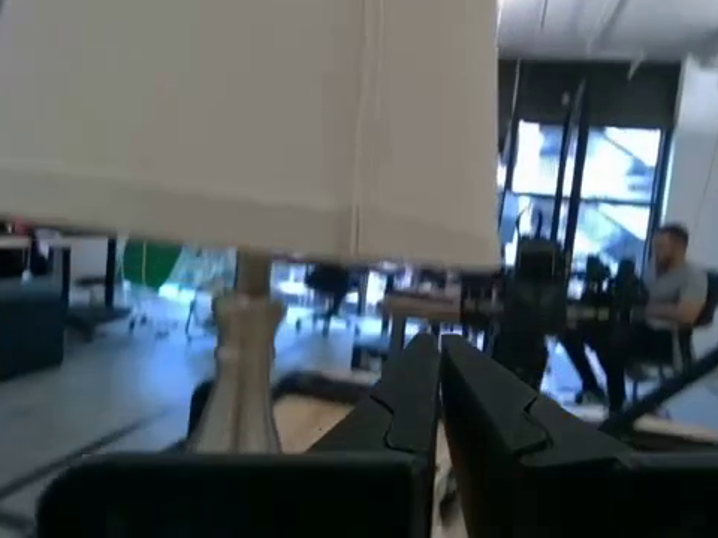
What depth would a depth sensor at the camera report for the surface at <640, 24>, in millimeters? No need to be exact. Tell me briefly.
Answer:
About 3758 mm from the camera.
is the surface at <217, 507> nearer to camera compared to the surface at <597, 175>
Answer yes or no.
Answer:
yes
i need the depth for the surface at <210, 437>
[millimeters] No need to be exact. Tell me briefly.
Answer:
265 mm.
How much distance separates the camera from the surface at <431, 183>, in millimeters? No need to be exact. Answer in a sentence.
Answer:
The surface at <431, 183> sits about 163 mm away.
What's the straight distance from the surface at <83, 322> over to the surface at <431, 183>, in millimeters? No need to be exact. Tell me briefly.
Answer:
Looks like 4396 mm.
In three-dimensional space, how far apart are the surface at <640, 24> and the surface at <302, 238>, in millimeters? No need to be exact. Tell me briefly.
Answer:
About 4724 mm.
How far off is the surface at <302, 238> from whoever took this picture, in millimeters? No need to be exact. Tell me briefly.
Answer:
About 146 mm from the camera.
